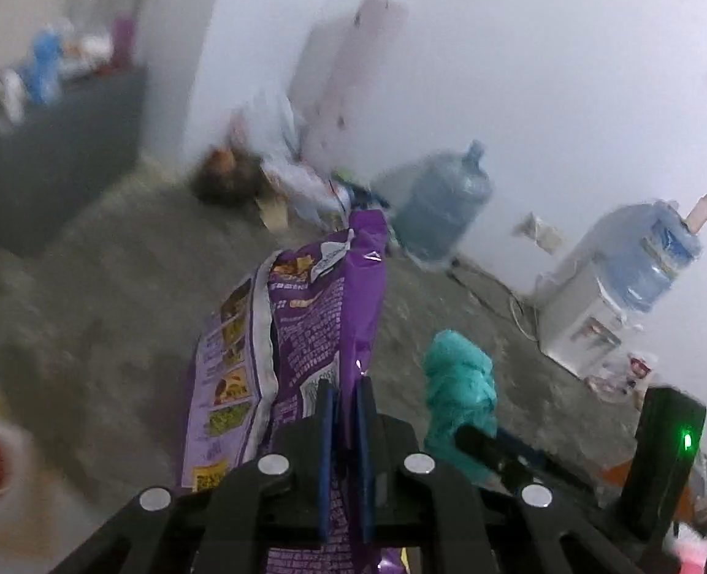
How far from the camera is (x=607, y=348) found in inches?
47.79

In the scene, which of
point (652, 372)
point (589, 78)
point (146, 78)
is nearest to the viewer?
point (146, 78)

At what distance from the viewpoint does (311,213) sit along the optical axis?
49.02 inches

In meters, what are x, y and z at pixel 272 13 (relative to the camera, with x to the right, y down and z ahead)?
(-0.260, -0.931, 1.007)

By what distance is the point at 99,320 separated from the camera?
719 mm

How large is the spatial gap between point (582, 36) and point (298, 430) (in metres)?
1.462

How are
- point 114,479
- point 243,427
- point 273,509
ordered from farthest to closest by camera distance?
point 114,479
point 243,427
point 273,509

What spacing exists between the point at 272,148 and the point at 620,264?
1349mm

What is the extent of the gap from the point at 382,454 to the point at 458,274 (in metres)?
1.405

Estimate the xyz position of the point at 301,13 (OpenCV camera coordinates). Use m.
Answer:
(-0.178, -1.024, 1.128)

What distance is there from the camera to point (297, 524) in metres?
0.061

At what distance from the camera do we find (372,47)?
1.072 metres

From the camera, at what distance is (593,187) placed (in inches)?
46.30

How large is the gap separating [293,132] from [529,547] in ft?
4.773

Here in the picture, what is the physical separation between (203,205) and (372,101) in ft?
2.338

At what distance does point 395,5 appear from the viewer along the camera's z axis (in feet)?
3.170

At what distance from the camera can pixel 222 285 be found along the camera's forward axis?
936 mm

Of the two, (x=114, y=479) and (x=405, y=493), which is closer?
(x=405, y=493)

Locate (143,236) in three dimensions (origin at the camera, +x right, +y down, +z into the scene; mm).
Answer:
(-586, -147, 937)

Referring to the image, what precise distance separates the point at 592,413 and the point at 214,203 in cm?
159.4

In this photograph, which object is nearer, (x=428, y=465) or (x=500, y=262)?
(x=428, y=465)

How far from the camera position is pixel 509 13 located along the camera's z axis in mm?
954
